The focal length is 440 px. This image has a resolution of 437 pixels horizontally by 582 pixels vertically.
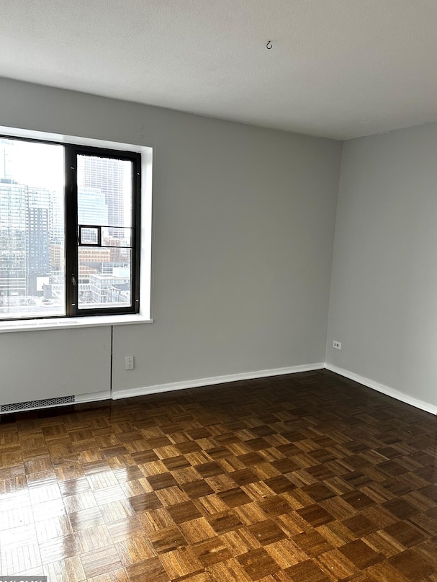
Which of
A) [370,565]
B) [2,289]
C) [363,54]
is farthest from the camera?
[2,289]

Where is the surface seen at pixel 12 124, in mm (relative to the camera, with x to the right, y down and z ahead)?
(-1537, -1245, 3237)

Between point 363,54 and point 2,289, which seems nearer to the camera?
point 363,54

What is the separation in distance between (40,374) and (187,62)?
2.58 m

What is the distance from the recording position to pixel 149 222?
386 cm

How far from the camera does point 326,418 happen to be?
12.0 feet

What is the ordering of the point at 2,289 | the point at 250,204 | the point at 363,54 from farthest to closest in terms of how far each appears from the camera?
the point at 250,204, the point at 2,289, the point at 363,54

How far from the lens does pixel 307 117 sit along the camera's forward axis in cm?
384

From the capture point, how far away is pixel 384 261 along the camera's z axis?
432 centimetres

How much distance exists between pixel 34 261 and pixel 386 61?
2961 millimetres

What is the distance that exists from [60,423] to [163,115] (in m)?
2.67

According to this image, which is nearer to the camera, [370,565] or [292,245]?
[370,565]

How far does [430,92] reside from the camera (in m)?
3.07

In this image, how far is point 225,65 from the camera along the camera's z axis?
2745 millimetres

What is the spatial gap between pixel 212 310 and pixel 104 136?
1827 millimetres

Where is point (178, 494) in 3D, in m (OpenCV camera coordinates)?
(-0.23, 1.16, 2.51)

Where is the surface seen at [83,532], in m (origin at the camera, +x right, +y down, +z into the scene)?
(-0.66, 1.18, 2.15)

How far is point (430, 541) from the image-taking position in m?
2.21

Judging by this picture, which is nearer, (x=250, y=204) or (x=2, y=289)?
(x=2, y=289)

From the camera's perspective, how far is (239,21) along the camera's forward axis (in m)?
2.18

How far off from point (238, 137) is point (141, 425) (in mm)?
2723

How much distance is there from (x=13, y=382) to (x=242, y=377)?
216 centimetres

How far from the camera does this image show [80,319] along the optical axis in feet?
12.4
